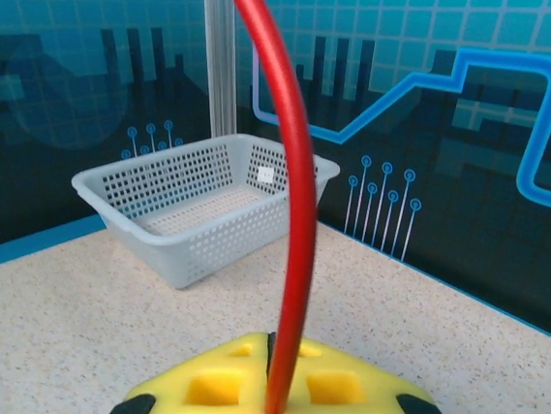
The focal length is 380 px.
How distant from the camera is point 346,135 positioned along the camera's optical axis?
0.601 m

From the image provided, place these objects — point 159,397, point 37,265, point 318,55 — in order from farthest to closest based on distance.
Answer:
point 318,55, point 37,265, point 159,397

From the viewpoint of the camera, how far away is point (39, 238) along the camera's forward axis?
0.605m

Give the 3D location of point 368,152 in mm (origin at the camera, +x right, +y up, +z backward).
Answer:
(141, 83, -581)

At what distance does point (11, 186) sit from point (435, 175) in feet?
2.062

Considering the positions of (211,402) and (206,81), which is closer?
(211,402)

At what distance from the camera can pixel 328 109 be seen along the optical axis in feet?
2.009

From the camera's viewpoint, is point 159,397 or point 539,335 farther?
point 539,335

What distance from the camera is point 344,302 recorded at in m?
0.483

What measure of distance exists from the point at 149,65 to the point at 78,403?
1.765 ft

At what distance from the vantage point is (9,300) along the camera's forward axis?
0.464 m

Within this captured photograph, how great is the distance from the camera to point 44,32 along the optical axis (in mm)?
540

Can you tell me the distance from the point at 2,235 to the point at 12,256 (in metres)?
0.056

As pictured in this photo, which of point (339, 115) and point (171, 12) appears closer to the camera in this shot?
point (339, 115)

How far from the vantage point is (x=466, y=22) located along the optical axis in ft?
1.432

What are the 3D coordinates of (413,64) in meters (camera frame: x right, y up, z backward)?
(0.179, 0.184, -0.493)

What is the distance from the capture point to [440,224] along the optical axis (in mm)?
528

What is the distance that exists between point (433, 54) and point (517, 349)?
359mm

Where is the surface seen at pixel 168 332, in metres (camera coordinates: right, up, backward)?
(-0.122, -0.143, -0.428)

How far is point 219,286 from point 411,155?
0.319 metres

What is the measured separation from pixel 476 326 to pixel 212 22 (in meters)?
0.651

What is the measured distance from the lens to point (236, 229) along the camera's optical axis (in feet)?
1.613

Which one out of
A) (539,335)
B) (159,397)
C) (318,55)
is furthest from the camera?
(318,55)
